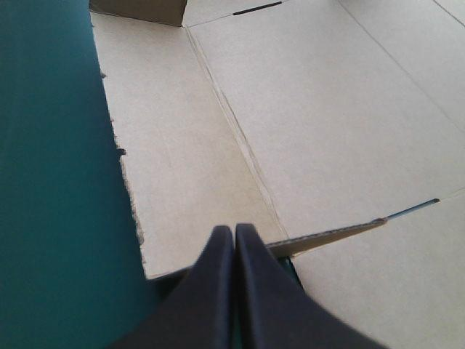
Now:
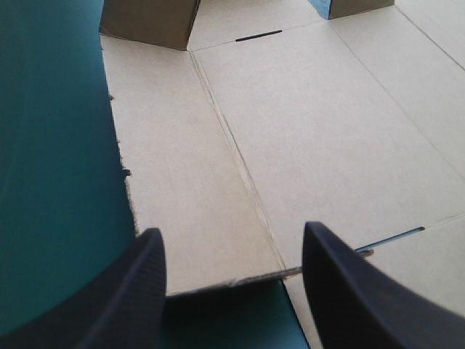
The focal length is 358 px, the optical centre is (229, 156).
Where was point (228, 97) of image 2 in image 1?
[227, 72]
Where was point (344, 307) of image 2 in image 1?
on the gripper
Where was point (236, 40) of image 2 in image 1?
[234, 13]
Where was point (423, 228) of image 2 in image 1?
[438, 200]
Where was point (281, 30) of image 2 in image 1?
[281, 2]
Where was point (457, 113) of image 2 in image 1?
out of view
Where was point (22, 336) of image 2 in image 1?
on the gripper
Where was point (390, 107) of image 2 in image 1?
[398, 76]
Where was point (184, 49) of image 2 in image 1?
[179, 25]
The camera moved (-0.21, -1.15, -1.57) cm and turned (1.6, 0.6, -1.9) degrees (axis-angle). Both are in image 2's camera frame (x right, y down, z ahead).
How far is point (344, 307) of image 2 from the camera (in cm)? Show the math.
In image 1: it moves with the camera, so can't triangulate
Depth by eye ≈ 8.3 cm
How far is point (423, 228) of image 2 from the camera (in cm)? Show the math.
In image 1: (438, 200)
Lens distortion: small
Corrected for the turn = (438, 200) rotated by (-1.6, -0.6, 1.9) degrees = (432, 217)
Disparity in y = 217 - 228 = -11 px
Pixels from centre = 217 - 156 = 61 px
Depth = (focal length · move down - pixels from centre · move ahead) / disparity = (358 · (-1.15) - 61 · (-1.57)) / (-11) = (-411.7 - (-95.77)) / (-11) = -315.93 / (-11) = 28.7 cm
